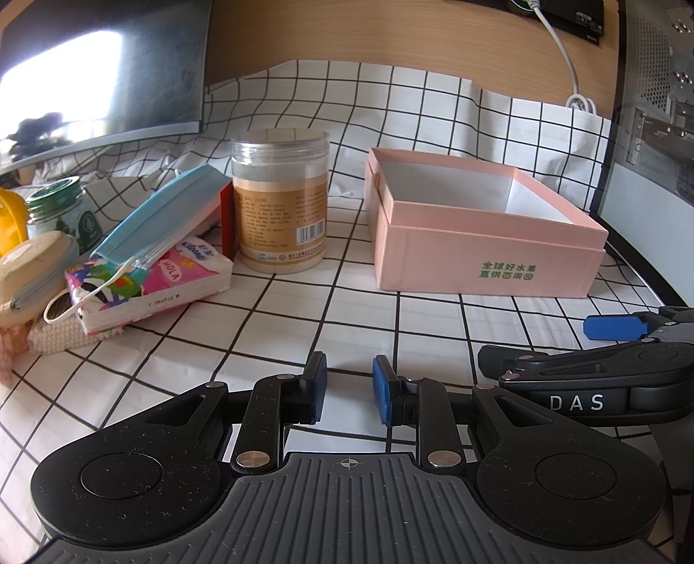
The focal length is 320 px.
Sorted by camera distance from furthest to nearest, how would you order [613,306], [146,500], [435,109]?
1. [435,109]
2. [613,306]
3. [146,500]

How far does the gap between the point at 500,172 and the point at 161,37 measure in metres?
0.47

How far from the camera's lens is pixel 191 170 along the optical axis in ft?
0.87

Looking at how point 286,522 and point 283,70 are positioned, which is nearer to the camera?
point 286,522

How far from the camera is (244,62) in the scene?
39.4cm

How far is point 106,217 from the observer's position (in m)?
0.32

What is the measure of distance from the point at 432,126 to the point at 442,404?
39.9cm

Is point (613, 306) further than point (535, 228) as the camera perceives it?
Yes

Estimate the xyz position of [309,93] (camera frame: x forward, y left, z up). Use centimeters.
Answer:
(41.2, 5.7, 28.3)

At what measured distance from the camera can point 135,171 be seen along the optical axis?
0.41m

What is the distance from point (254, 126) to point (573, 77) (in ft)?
1.47

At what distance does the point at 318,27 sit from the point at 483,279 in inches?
16.25

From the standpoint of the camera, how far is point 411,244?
212 mm

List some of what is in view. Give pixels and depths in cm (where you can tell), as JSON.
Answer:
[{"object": "monitor", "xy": [100, 74]}, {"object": "pink tissue pack", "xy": [152, 286], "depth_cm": 16.9}, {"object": "blue face mask", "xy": [161, 217], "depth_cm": 21.2}, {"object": "clear plastic jar", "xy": [280, 200]}, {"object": "empty pink box", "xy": [486, 243], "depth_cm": 21.1}, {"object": "dark case", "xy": [651, 109]}]

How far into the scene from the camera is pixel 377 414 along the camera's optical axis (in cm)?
15.1

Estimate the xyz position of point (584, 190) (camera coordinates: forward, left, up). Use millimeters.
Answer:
(360, -333, 139)

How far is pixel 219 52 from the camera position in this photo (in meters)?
0.39

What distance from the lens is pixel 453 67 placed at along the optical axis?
35.7 cm
